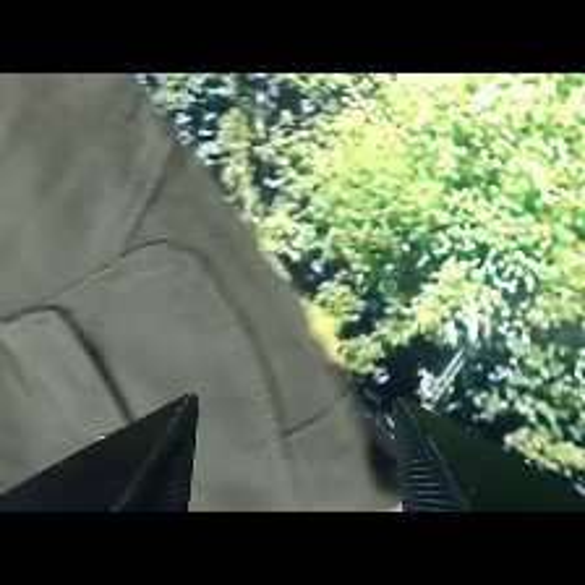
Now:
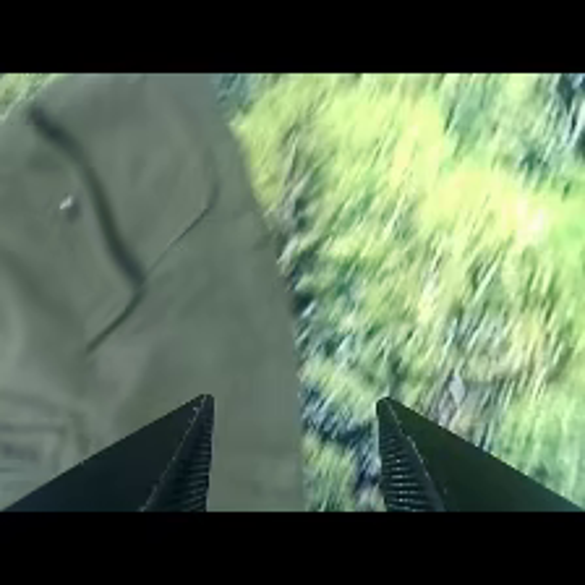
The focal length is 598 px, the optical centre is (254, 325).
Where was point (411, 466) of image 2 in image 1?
on the gripper
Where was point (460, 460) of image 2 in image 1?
on the gripper
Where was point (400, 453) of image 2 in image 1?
on the gripper
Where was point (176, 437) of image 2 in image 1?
on the gripper
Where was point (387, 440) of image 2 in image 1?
on the gripper
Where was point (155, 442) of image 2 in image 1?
on the gripper
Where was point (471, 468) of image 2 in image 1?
on the gripper
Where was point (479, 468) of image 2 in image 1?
on the gripper
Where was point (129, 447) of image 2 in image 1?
on the gripper
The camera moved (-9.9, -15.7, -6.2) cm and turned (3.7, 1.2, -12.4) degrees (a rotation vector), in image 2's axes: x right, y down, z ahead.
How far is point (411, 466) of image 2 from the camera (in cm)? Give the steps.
Same point in image 1: it moves with the camera, so can't triangulate
Depth by eye ~ 13.6 cm
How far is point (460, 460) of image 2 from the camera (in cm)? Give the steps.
Same point in image 1: it moves with the camera, so can't triangulate
Depth by eye ~ 12.0 cm
